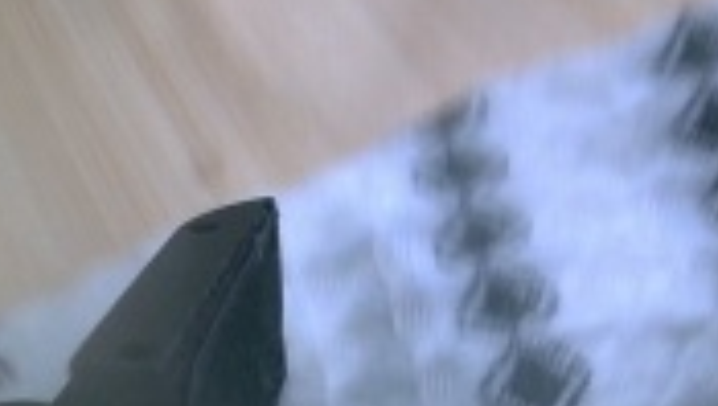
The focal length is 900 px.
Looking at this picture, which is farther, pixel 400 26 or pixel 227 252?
pixel 400 26

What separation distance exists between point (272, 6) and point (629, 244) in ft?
0.26

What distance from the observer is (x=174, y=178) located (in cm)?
15.3

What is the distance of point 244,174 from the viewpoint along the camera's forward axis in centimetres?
15.1

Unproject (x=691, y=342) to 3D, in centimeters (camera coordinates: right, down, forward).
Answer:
(4.6, 1.9, 11.9)

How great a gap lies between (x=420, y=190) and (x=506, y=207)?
0.01 meters

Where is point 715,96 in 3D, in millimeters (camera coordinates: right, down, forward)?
(59, -18, 142)

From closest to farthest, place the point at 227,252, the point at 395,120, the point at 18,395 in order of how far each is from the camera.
the point at 227,252
the point at 18,395
the point at 395,120

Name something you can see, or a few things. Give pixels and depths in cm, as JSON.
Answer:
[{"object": "cloth", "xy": [650, 395], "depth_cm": 11.4}]

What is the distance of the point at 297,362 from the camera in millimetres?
130

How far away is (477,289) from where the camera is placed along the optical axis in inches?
5.24

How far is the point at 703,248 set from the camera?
0.13 meters

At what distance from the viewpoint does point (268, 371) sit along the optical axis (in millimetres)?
98

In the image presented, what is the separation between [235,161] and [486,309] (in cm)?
5.0

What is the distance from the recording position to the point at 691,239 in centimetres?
12.8

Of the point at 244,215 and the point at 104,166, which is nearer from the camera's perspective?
the point at 244,215

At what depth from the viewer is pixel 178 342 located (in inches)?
2.87
